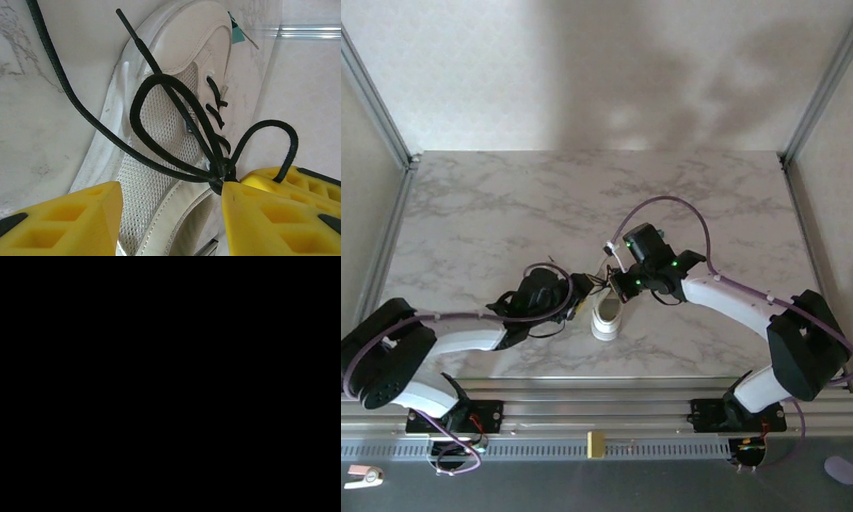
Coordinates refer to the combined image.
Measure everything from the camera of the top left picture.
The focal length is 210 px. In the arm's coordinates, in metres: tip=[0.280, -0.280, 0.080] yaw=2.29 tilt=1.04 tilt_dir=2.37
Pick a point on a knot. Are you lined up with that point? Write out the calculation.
Knot: pixel (218, 175)
Spot straight below the gripper: (75, 149)
Offset right in the picture ≈ 0.026 m
Offset up in the picture ≈ -0.003 m
Picture right, in the arm's axes = (cos(yaw), sin(yaw)) = (cos(2.29), sin(2.29)) = (-0.659, 0.752)
Picture up, in the arm's axes = (-sin(yaw), cos(yaw)) = (-0.752, -0.659)
Move = offset right · picture right + offset up · picture up = 0.026 · (-0.659, 0.752) + (-0.003) · (-0.752, -0.659) = (-0.015, 0.022) m
Target = tip + move = (0.280, -0.280) + (-0.015, 0.022) = (0.265, -0.258) m
Distance to move = √((-0.015)² + 0.022²) = 0.027 m
Lined up (within 0.02 m)? 0.027 ≥ 0.02, so no
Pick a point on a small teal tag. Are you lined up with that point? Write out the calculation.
Small teal tag: pixel (236, 33)
Spot straight below the gripper: (75, 149)
Offset right in the picture ≈ 0.245 m
Offset up in the picture ≈ 0.062 m
Picture right, in the arm's axes = (cos(yaw), sin(yaw)) = (cos(2.29), sin(2.29)) = (-0.659, 0.752)
Picture up, in the arm's axes = (-sin(yaw), cos(yaw)) = (-0.752, -0.659)
Move = offset right · picture right + offset up · picture up = 0.245 · (-0.659, 0.752) + 0.062 · (-0.752, -0.659) = (-0.208, 0.143) m
Target = tip + move = (0.280, -0.280) + (-0.208, 0.143) = (0.072, -0.137) m
Distance to move = √((-0.208)² + 0.143²) = 0.252 m
Lined up (within 0.02 m)? 0.252 ≥ 0.02, so no
